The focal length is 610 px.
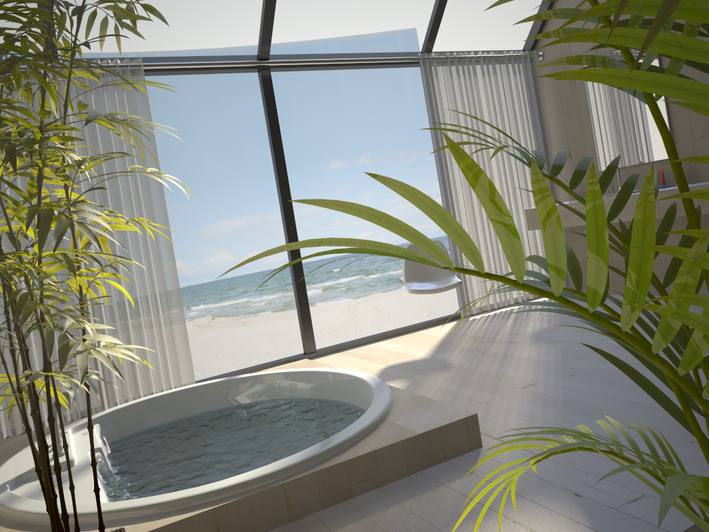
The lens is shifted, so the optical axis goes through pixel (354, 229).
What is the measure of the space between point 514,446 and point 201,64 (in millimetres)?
3663

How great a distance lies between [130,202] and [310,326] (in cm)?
147

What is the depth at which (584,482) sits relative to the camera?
1.84m

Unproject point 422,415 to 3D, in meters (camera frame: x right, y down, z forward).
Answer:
(0.26, 0.70, 2.30)

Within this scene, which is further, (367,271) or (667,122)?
(367,271)

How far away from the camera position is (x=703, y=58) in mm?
461

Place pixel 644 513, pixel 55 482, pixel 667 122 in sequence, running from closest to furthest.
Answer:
pixel 644 513 < pixel 55 482 < pixel 667 122

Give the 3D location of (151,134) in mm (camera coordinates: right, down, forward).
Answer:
(-1250, -583, 3783)

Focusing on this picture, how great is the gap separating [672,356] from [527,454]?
1457mm

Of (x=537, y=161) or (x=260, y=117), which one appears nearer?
(x=537, y=161)

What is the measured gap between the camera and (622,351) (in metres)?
3.18

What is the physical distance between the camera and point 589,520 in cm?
162

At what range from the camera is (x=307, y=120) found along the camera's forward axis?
14987 millimetres

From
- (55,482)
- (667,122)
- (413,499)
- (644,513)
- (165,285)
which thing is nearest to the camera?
(644,513)

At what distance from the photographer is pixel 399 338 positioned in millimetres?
4499

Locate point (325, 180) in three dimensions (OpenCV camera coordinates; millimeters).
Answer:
(-722, -1196, 15044)

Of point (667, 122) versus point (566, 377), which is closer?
point (566, 377)

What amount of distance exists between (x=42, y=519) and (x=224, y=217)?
502 inches

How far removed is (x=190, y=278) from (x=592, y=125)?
1092 centimetres

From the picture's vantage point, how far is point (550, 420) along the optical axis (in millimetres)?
2380

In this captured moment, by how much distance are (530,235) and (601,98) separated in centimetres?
122

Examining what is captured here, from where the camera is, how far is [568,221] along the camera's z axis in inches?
182

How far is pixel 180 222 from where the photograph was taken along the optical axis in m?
14.0
